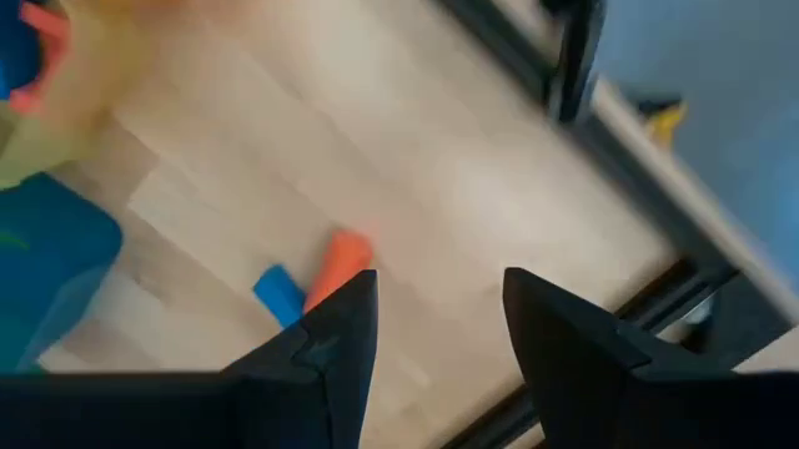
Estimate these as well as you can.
Prompt: Do I correct left or right to get aligned with the orange block at (343, 261)?
Response: left

Prompt: Give me the side offset to the blue block at (277, 289), measured from the fingertips. Give it in metres. Leave out the unit. Count right as positive.
Response: -0.094

Prompt: Please estimate how far the blue block at (277, 289) lies ahead of the gripper tips along its pointing axis. Give it in metres. Leave out the unit.
Response: 0.148

